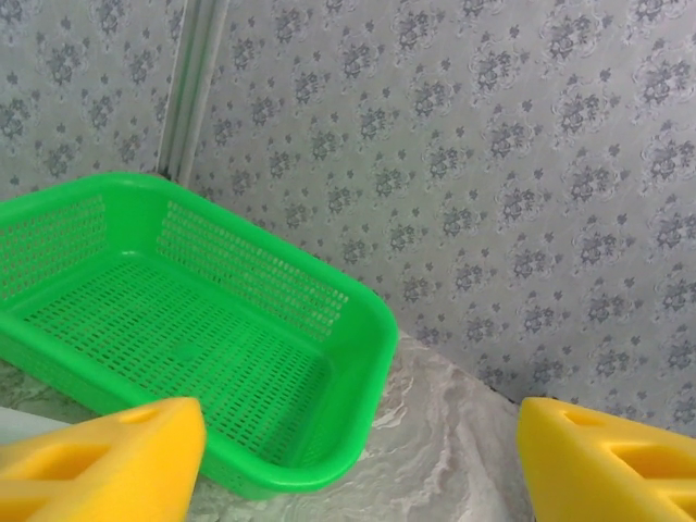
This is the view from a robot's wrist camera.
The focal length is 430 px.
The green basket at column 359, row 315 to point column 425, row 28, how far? 14.6 in.
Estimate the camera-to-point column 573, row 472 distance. 2.8 in.
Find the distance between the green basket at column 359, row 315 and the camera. 19.2 in.
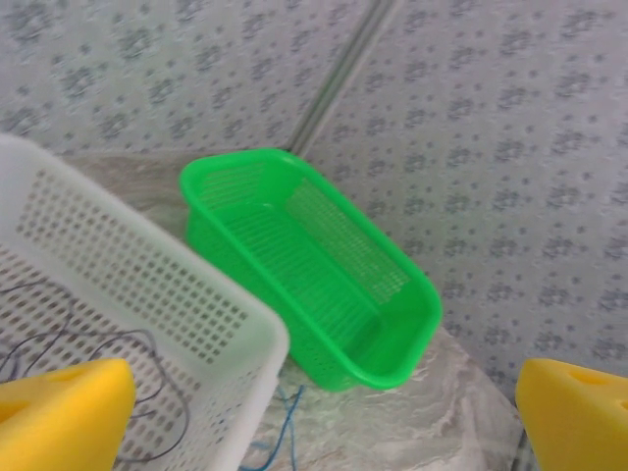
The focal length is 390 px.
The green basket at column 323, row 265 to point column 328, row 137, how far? 14.1 in.
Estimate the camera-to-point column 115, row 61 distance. 19.4 in.
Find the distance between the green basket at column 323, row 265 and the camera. 25.3 in.
